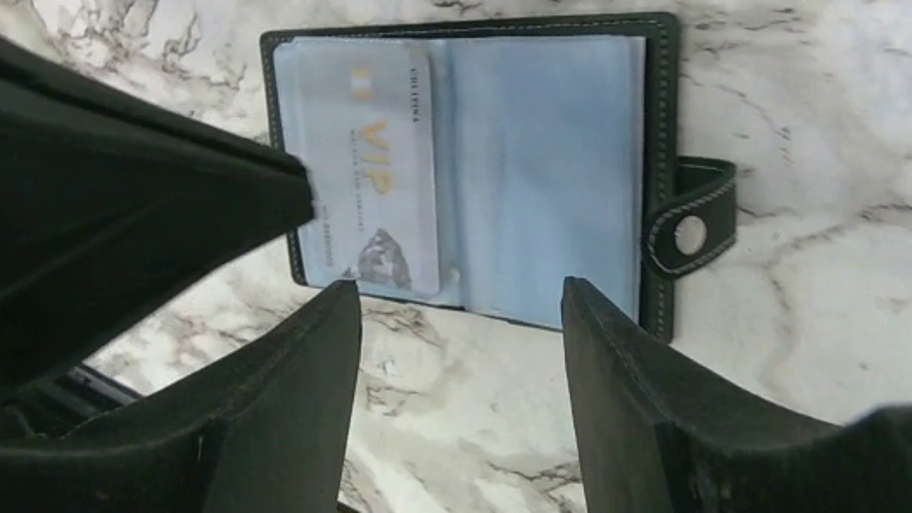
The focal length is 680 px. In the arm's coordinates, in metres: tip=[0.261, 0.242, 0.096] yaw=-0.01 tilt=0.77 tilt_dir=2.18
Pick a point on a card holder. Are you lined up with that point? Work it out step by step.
Card holder: pixel (519, 139)
Where the gripper would land, going straight down: (576, 216)
Error right in the picture: about -0.020 m
Error up in the picture: about 0.022 m
Picture right, in the arm's axes = (cos(yaw), sin(yaw)) = (cos(-0.01), sin(-0.01)) = (1.000, -0.010)
Picture up, in the arm's axes = (-sin(yaw), cos(yaw)) = (0.010, 1.000)
Move = error right * picture right + error up * picture up = -0.020 * (1.000, -0.010) + 0.022 * (0.010, 1.000) = (-0.020, 0.022) m
New position = tip + move = (0.261, 0.242) + (-0.020, 0.022) = (0.241, 0.264) m
Length of the move = sqrt((-0.020)^2 + 0.022^2) = 0.030 m
Lined up (within 0.02 m)? 0.030 >= 0.02, so no
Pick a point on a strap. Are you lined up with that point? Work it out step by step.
Strap: pixel (691, 230)
Where the gripper would land, going straight down: (576, 216)
Error right in the picture: about 0.038 m
Error up in the picture: about 0.006 m (measured in the arm's xy plane; from this camera angle, the point appears below the landing spot)
Picture right, in the arm's axes = (cos(yaw), sin(yaw)) = (cos(-0.01), sin(-0.01)) = (1.000, -0.010)
Picture up, in the arm's axes = (-sin(yaw), cos(yaw)) = (0.010, 1.000)
Move = error right * picture right + error up * picture up = 0.038 * (1.000, -0.010) + 0.006 * (0.010, 1.000) = (0.038, 0.006) m
New position = tip + move = (0.261, 0.242) + (0.038, 0.006) = (0.299, 0.248) m
Length of the move = sqrt(0.038^2 + 0.006^2) = 0.038 m
Lined up (within 0.02 m)? 0.038 >= 0.02, so no
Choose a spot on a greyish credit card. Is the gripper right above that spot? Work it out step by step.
Greyish credit card: pixel (361, 104)
Where the gripper would land, going straight down: (576, 216)
Error right in the picture: about -0.081 m
Error up in the picture: about 0.030 m
Picture right, in the arm's axes = (cos(yaw), sin(yaw)) = (cos(-0.01), sin(-0.01)) = (1.000, -0.010)
Picture up, in the arm's axes = (-sin(yaw), cos(yaw)) = (0.010, 1.000)
Move = error right * picture right + error up * picture up = -0.081 * (1.000, -0.010) + 0.030 * (0.010, 1.000) = (-0.081, 0.031) m
New position = tip + move = (0.261, 0.242) + (-0.081, 0.031) = (0.180, 0.273) m
Length of the move = sqrt((-0.081)^2 + 0.031^2) = 0.087 m
Lined up (within 0.02 m)? 0.087 >= 0.02, so no
